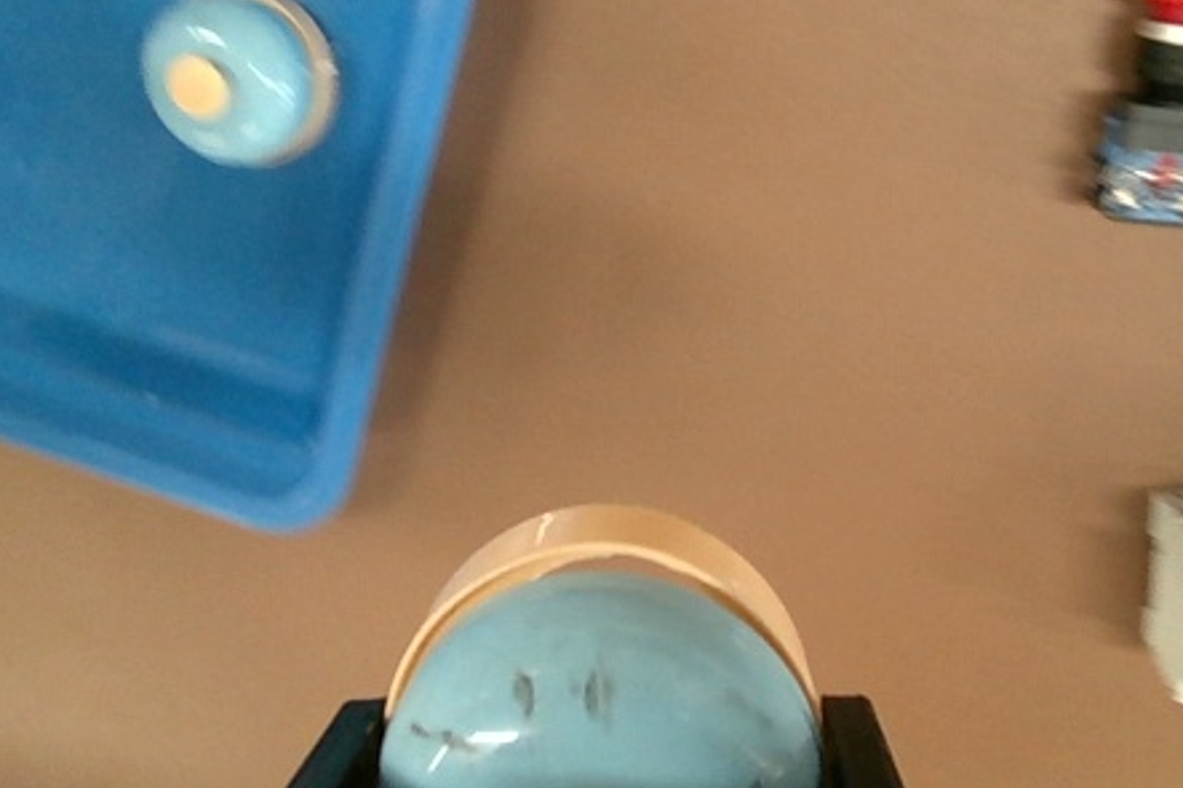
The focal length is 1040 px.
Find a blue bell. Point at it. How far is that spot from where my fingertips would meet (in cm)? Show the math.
Where the fingertips would meet: pixel (605, 738), depth ≈ 16.4 cm
Blue bell: pixel (604, 759), depth ≈ 11.9 cm
Ahead = object depth - fingertip depth = 11.9 - 16.4 = -4.5 cm
Right of the fingertips ≈ 0.3 cm
Down from the fingertips ≈ -1.4 cm
Distance = sqrt(ahead^2 + right^2 + down^2) = sqrt((-4.5)^2 + 0.3^2 + (-1.4)^2) = 4.7 cm
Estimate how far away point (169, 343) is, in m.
0.432
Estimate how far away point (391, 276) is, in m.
0.380
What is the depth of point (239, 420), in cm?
43.8
